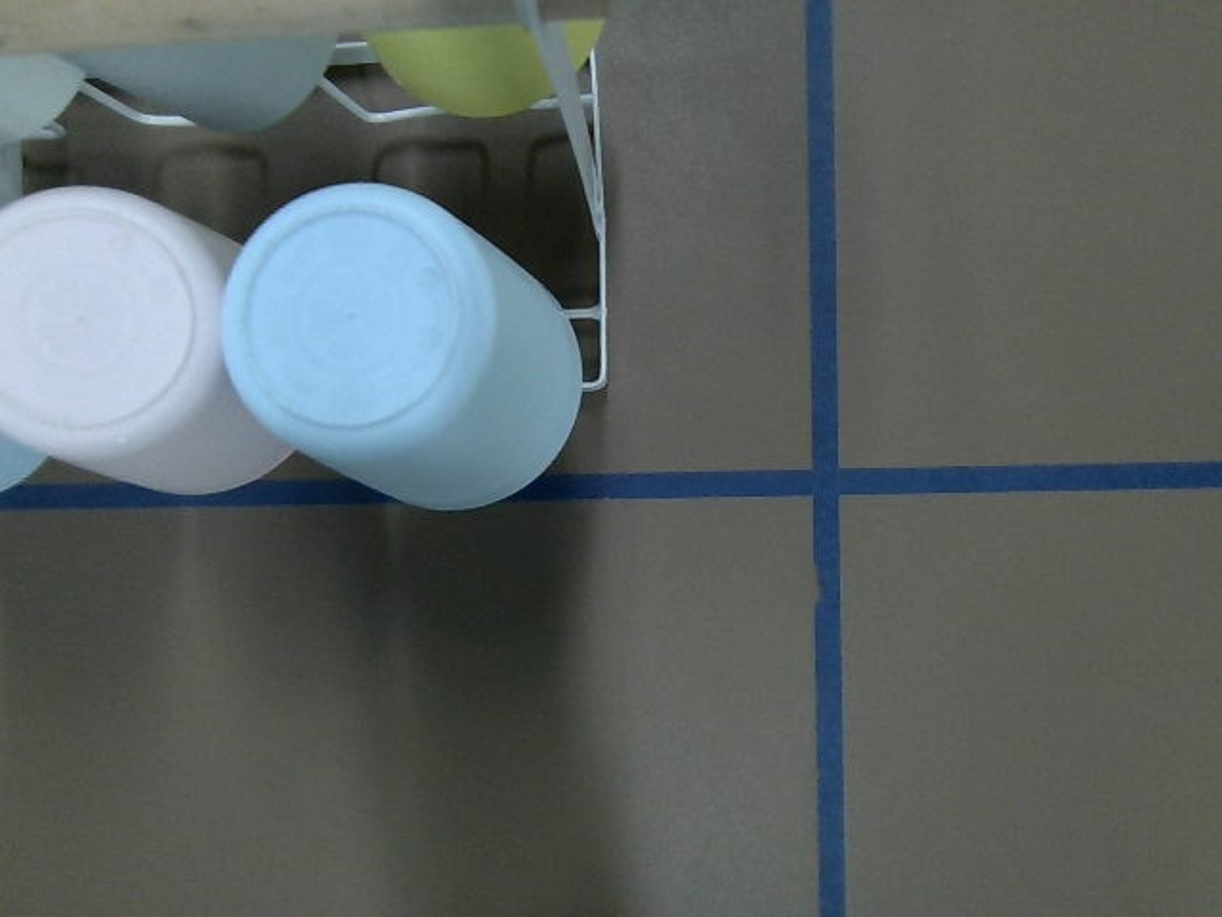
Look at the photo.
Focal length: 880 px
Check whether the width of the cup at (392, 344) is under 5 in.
yes
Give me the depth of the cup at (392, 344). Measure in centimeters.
17.5 cm, roughly.
